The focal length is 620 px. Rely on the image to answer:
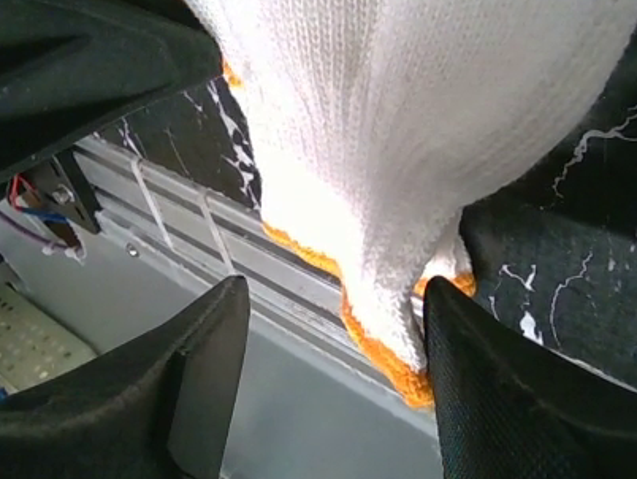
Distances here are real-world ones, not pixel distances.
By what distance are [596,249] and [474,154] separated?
0.05m

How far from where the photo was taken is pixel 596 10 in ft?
0.30

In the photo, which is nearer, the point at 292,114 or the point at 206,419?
the point at 206,419

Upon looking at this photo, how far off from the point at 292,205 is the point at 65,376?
3.88 inches

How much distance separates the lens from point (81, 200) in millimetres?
364

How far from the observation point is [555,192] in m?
0.14

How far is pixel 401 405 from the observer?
0.901 ft

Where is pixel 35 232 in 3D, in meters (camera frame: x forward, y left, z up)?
(0.511, 0.228, 0.006)

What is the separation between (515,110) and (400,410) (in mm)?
197

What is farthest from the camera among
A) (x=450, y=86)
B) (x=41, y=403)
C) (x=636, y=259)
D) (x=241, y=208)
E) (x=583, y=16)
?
(x=241, y=208)

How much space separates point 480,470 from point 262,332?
245 mm

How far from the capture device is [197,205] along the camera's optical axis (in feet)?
0.93

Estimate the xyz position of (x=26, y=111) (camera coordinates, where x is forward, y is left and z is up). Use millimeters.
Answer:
(164, 77, 34)

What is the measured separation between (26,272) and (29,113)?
0.57 meters

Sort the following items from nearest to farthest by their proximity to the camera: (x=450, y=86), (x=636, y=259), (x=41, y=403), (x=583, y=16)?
(x=41, y=403)
(x=583, y=16)
(x=450, y=86)
(x=636, y=259)

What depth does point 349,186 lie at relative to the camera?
148mm

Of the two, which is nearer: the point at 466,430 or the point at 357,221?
the point at 466,430

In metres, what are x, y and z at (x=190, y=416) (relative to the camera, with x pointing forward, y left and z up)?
(0.095, 0.019, -0.026)

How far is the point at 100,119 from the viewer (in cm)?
16.9

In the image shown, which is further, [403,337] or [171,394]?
[403,337]

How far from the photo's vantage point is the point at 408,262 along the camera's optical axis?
13.0cm

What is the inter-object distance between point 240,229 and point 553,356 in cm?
19.1

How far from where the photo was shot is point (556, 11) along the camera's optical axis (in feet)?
0.32
